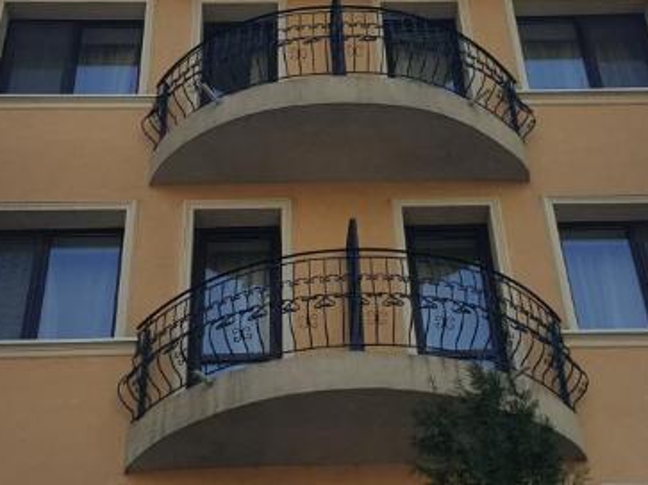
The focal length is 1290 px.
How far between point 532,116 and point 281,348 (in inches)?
165

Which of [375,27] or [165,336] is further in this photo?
[375,27]

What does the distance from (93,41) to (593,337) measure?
7276 millimetres

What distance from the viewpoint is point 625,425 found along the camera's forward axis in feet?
37.5

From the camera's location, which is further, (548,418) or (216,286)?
(216,286)

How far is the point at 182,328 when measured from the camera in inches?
477

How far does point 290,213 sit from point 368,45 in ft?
9.00

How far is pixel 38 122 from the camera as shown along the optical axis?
14281 millimetres

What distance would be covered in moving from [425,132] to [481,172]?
0.79m

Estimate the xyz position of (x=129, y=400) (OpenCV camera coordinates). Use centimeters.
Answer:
(-172, 139, 1157)

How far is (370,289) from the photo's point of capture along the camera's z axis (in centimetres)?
1225

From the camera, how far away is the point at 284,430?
1083 centimetres

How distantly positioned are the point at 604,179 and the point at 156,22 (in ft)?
18.6

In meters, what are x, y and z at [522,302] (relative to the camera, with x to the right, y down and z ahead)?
(1.88, 0.56, 12.21)

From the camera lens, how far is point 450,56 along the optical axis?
49.3ft

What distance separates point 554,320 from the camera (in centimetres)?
1183

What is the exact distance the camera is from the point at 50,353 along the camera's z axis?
11941 millimetres

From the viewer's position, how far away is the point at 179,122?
45.0 feet

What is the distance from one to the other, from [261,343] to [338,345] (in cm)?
77

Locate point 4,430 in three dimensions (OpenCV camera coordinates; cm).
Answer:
(-277, 163, 1141)
